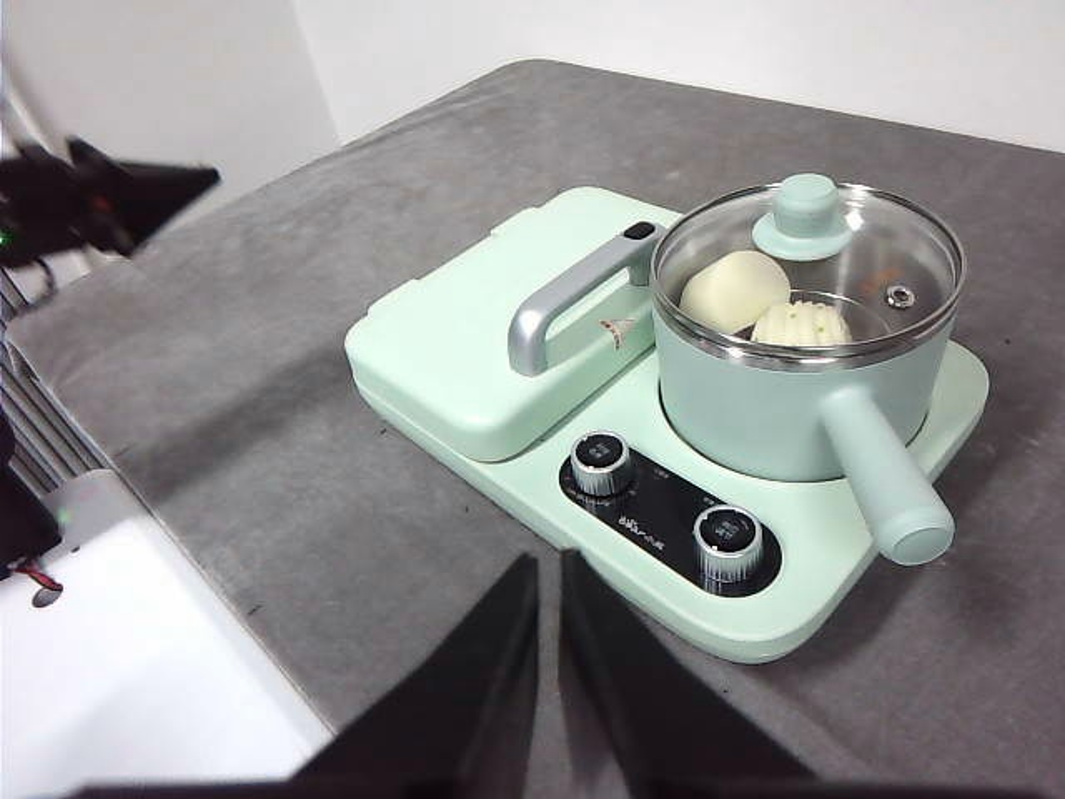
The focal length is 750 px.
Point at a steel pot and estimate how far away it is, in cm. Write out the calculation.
Location: (774, 411)
Edge pixels: (659, 360), (936, 373)
Apparent size = √((936 - 659)² + (373 - 360)²) = 277 px
Physical size ≈ 13.8 cm
Depth = focal length · physical size / apparent size = 750 · 13.8 / 277 = 37.4 cm
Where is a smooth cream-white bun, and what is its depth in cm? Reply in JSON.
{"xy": [726, 295], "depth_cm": 43.0}
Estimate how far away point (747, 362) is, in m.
0.359
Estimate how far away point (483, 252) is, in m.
0.562
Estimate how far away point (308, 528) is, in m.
0.508
